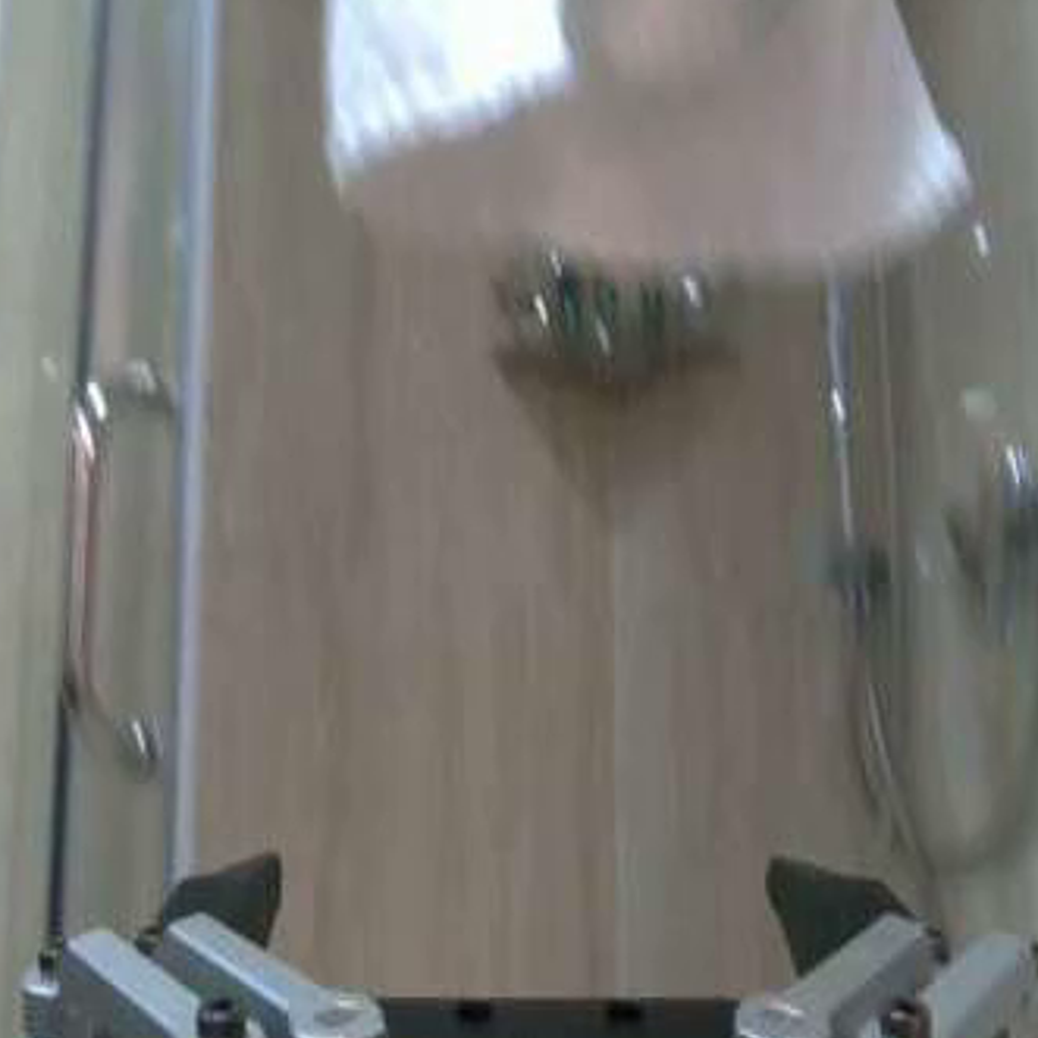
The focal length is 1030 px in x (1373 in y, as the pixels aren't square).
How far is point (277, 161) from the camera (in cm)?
114.4
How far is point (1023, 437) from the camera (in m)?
1.00
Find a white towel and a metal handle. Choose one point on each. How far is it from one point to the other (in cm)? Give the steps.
White towel: pixel (628, 86), depth ~ 37.1 cm
Metal handle: pixel (139, 390), depth ~ 54.2 cm
Offset across the image ~ 24.2 cm
Depth offset = 54.2 - 37.1 = 17.1 cm
Total distance = sqrt(offset across the image**2 + depth offset**2) = sqrt(24.2**2 + 17.1**2) = 29.6 cm
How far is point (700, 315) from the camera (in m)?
1.27
